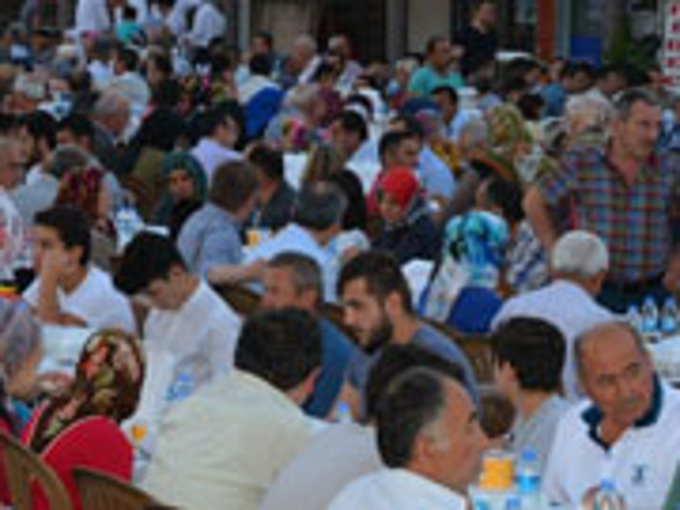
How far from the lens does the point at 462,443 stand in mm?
7219

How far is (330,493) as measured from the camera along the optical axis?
25.9 feet

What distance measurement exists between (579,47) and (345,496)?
26586 mm

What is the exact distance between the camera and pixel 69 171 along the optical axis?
1406cm

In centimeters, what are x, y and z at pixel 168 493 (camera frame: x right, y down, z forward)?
(-46, 63, 828)

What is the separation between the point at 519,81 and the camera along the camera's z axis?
22310 mm

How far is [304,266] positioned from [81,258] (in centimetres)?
151

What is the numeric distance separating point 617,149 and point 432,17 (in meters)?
23.1

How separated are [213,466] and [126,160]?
940 cm

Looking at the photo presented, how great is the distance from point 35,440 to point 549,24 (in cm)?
2606

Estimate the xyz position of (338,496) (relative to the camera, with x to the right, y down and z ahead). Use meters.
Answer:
(0.00, 0.58, 7.43)

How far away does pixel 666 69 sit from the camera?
996 inches

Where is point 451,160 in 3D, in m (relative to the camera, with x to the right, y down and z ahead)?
(0.64, -0.54, 17.92)

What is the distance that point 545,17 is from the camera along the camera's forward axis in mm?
34223

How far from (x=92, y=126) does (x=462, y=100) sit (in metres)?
6.10

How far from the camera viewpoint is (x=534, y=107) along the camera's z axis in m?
19.5

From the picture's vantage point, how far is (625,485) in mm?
8864

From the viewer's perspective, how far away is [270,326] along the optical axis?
8375 mm
